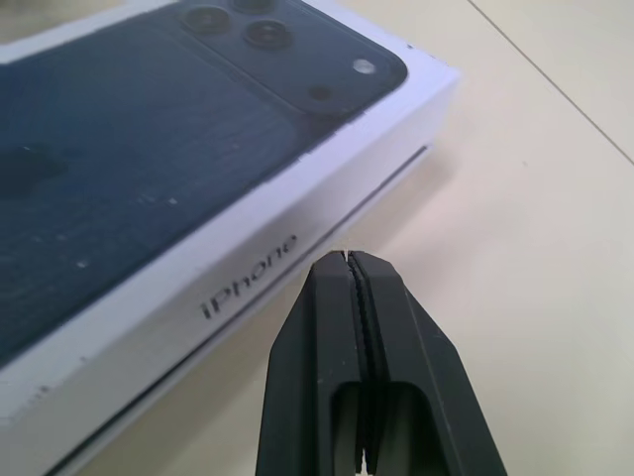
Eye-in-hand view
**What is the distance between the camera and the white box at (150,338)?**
84 millimeters

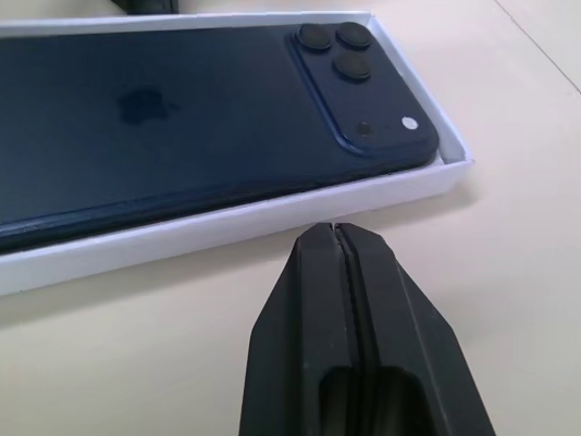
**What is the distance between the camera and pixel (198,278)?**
141 millimeters

